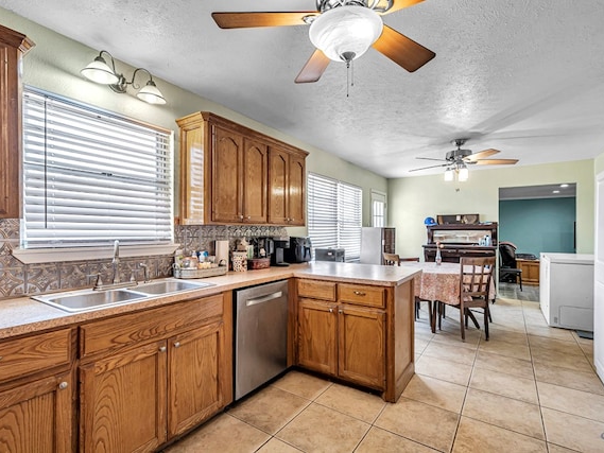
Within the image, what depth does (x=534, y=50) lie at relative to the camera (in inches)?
84.7

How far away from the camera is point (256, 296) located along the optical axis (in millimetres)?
2441

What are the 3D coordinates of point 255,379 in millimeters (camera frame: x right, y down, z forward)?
(-365, 1194, 2439)

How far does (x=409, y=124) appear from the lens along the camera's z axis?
3.68 meters

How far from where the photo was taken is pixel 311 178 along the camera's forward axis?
15.3 feet

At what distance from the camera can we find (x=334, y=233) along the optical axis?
17.2ft

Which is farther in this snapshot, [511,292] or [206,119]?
[511,292]

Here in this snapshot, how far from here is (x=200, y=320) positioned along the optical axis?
2.03m

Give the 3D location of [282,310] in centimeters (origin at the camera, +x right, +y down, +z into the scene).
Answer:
(-17, 73, 270)

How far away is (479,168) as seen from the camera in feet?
20.2

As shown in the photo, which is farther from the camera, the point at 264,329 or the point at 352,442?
the point at 264,329

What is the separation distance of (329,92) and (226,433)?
2.80m

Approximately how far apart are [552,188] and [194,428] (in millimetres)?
8073

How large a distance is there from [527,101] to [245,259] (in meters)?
3.10

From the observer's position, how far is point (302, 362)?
2802 mm

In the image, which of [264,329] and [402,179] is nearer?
[264,329]

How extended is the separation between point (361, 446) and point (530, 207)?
9.10 meters

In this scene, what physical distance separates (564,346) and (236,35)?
14.7 ft

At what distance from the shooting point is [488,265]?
3.83 meters

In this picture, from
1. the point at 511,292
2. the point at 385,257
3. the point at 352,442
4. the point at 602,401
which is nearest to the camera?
the point at 352,442

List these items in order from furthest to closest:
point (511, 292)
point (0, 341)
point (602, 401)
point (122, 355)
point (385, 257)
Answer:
point (511, 292)
point (385, 257)
point (602, 401)
point (122, 355)
point (0, 341)

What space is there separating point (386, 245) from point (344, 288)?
3.25 metres

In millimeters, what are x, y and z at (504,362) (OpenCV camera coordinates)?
(2002, 1343, 3089)
